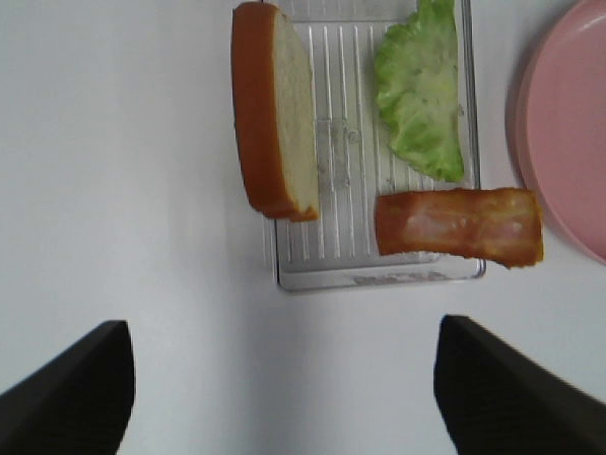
The plate at (563, 99) sideways from the fingers: how far?
A. 211 mm right
B. 211 mm left
A

What left/right and up/down correction puts the bread slice at (270, 63) dead ahead of the jaws?
A. 4 mm left, then 59 mm down
B. 4 mm left, then 59 mm up
B

How far is the plate at (563, 99) from where the picture was taken?
A. 373 mm
B. 233 mm
A

Ignoring left-right and up-down, how far ahead of the fingers along the tool axis is the lettuce at (417, 101)?
A. 394 mm
B. 212 mm
C. 1363 mm
D. 733 mm
B

If I wanted my jaws lined up with the bacon at (484, 223), how far would I slide sideways?
A. 125 mm left
B. 125 mm right
B

Please say whether the lettuce at (417, 101) lies to the right of the robot's hand.
A. No
B. Yes
B

